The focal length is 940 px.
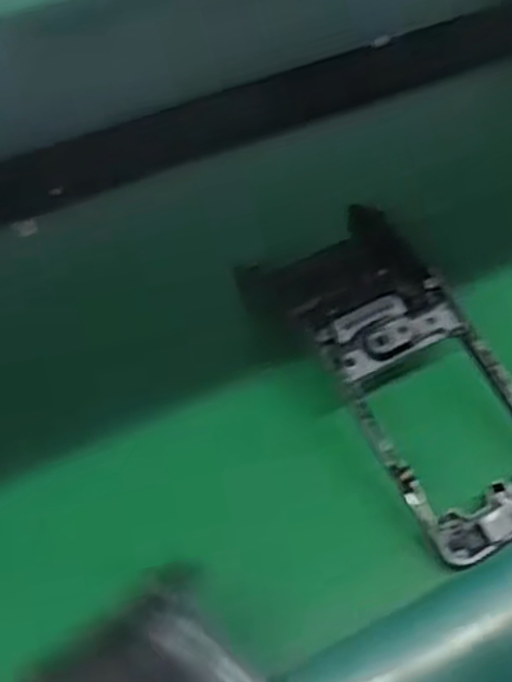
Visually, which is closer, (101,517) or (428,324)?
(428,324)

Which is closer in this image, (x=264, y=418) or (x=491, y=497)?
(x=491, y=497)

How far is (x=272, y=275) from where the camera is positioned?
46.0 cm

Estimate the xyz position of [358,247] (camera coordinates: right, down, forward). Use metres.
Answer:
(0.053, -0.048, 0.480)

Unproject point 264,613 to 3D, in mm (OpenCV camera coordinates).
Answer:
(6, 180, 627)

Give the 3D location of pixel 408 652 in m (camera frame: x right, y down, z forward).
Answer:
(0.058, 0.117, 0.353)

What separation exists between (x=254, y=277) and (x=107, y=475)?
19.2cm

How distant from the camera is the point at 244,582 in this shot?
62.5 cm

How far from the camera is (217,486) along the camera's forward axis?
620 millimetres

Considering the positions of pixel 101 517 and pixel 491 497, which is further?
pixel 101 517

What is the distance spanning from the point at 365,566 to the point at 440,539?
0.272 m

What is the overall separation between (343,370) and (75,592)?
0.843 ft

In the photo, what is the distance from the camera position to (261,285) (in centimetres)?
46.0

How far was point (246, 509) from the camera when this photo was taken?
62.7 cm

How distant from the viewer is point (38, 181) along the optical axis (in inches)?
20.81

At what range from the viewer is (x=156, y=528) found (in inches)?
23.69

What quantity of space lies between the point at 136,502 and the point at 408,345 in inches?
9.67

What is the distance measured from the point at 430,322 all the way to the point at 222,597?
275 millimetres

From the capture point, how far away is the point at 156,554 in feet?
1.973

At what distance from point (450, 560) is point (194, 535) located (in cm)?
26.3

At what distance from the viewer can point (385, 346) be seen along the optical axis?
41.9cm
